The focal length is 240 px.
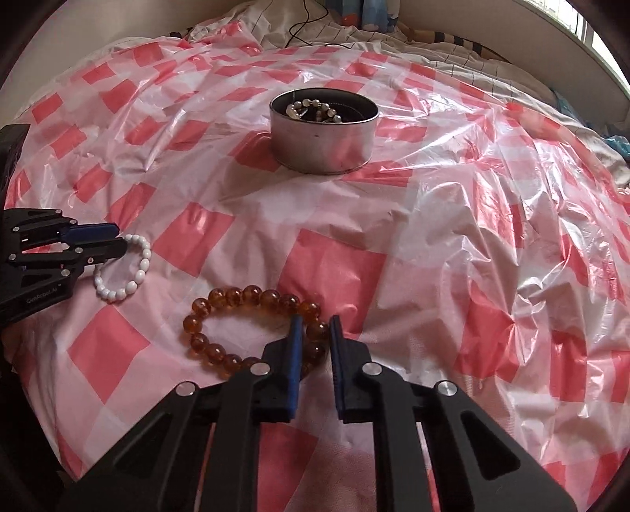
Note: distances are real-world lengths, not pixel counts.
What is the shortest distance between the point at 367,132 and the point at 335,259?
0.364ft

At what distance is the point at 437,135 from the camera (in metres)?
0.224

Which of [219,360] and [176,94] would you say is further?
[176,94]

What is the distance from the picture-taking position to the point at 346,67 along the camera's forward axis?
0.351m

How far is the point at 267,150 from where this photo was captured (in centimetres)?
21.0

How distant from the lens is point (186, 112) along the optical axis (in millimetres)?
248

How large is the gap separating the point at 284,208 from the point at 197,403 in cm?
13.6

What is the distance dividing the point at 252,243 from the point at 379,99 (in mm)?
288

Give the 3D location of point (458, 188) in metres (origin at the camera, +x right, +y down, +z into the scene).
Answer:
(0.108, -0.058, 0.155)

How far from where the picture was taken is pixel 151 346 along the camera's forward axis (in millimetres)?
113

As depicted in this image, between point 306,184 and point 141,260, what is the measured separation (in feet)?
0.471

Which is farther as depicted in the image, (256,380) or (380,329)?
(380,329)

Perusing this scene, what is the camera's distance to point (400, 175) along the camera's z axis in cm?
17.6

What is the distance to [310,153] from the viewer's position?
0.591 feet

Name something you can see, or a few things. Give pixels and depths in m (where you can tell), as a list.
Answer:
- round metal tin (321, 146): 0.172 m
- window ledge (581, 45)
- pearl-like strand (315, 108)
- amber bead bracelet (232, 295)

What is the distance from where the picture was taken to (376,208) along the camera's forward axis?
0.505ft

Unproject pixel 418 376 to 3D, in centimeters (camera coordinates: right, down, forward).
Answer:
(5.2, 5.7, 10.7)

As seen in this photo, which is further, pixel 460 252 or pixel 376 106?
pixel 376 106
